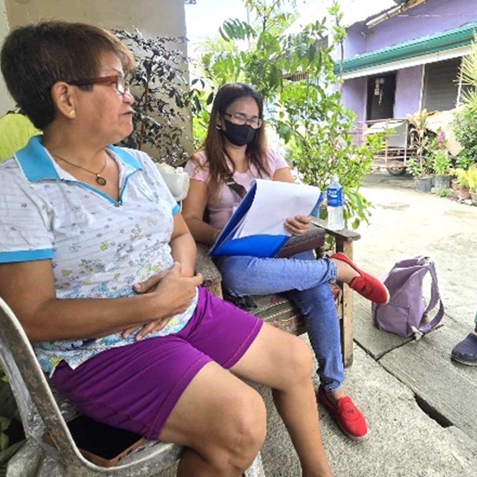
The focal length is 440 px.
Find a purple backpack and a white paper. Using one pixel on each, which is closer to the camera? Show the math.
Purple backpack: at (409, 299), depth ≈ 193.4 cm
White paper: at (277, 207), depth ≈ 137.5 cm
Compare the depths: 137.5 < 193.4
Closer: white paper
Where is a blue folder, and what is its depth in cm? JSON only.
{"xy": [250, 241], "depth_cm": 143.4}
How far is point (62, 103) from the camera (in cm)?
102.0
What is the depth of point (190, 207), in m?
1.62
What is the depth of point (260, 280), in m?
1.45
